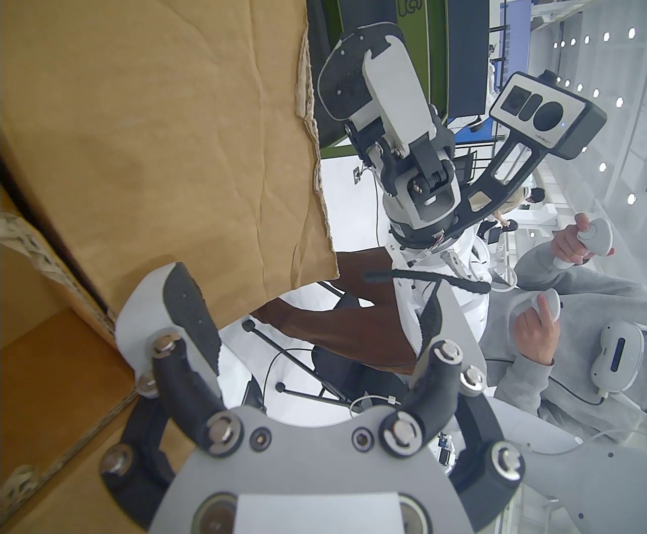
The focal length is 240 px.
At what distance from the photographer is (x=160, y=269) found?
96mm

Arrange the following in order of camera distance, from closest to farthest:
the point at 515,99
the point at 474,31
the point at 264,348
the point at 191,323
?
1. the point at 191,323
2. the point at 515,99
3. the point at 474,31
4. the point at 264,348

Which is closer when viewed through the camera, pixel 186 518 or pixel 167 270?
pixel 186 518

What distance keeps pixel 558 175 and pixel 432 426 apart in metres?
7.138

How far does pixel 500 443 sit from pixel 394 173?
0.471 ft

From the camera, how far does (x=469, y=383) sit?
0.258 feet

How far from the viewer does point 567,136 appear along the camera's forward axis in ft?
0.440

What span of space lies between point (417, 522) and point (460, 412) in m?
0.044

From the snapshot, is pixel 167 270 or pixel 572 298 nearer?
pixel 167 270

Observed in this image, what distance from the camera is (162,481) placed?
60 millimetres

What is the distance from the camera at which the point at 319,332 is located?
2.691 ft

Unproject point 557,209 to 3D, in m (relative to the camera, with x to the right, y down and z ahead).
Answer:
(4.615, -1.128, 4.266)

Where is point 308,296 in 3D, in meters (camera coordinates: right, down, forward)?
(-0.037, 0.166, 1.490)

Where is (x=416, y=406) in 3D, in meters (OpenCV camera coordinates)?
(0.029, 0.039, 0.066)

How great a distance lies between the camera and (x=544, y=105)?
5.59 inches

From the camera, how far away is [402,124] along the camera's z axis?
0.128 metres

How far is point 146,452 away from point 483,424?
0.101 metres

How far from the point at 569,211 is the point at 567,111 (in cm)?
626.4

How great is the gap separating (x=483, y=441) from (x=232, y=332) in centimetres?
112.5

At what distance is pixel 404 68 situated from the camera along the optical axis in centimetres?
11.5

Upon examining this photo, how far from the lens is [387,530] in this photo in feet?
0.142

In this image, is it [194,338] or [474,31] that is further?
[474,31]

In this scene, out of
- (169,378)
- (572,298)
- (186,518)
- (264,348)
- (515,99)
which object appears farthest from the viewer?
(264,348)
